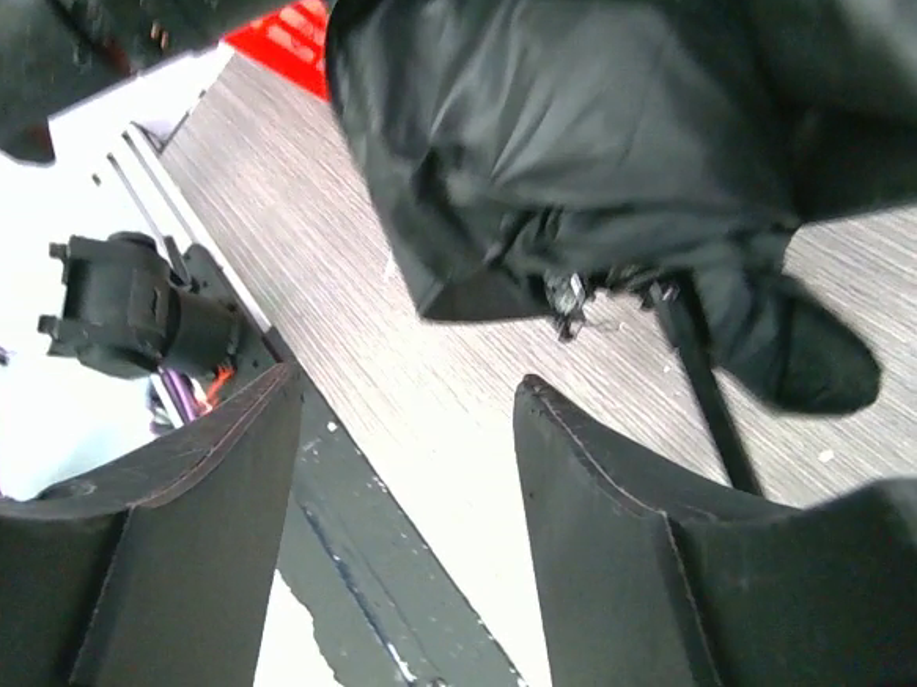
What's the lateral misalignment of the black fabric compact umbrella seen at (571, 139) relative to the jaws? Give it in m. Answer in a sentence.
It comes to 0.030 m to the right.
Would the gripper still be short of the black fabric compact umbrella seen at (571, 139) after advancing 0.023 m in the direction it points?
no
